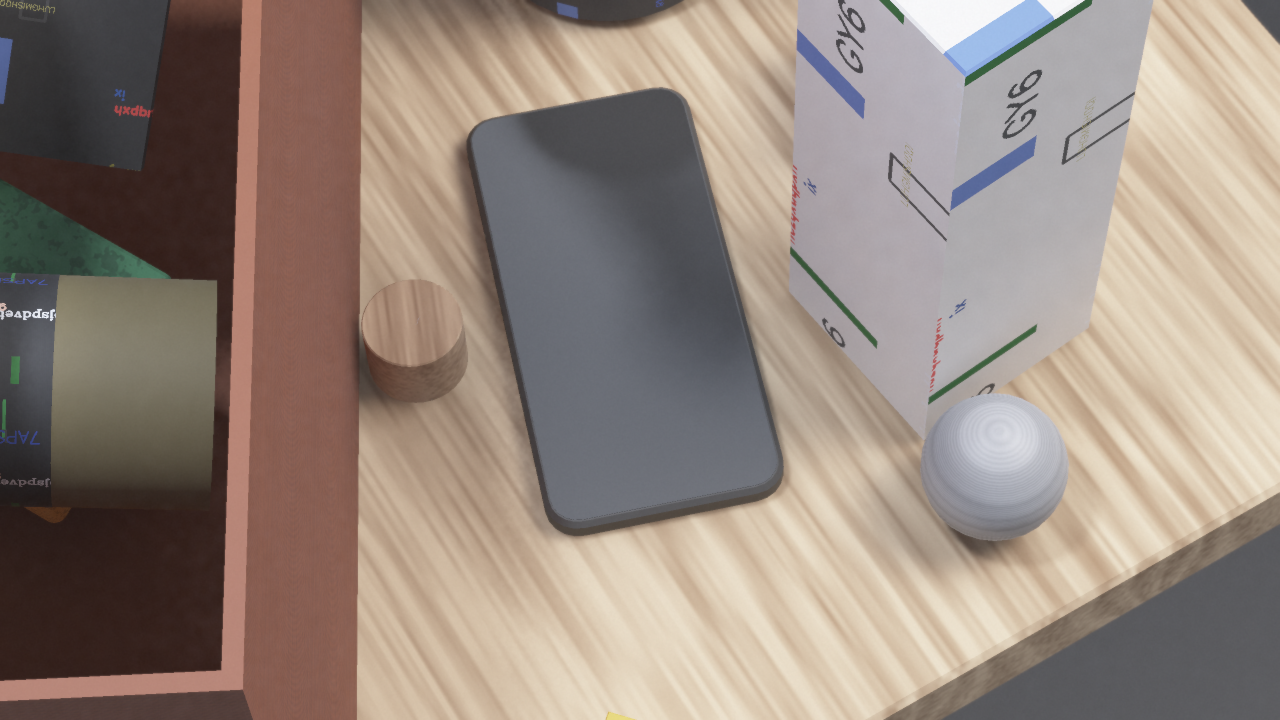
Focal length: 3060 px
Jaw opening for the phone?
2.8 inches or so.
How wide does the cylinder measure?
Probably around 1.2 inches.
gripper aperture needed for the ball?
It measures about 1.6 inches.
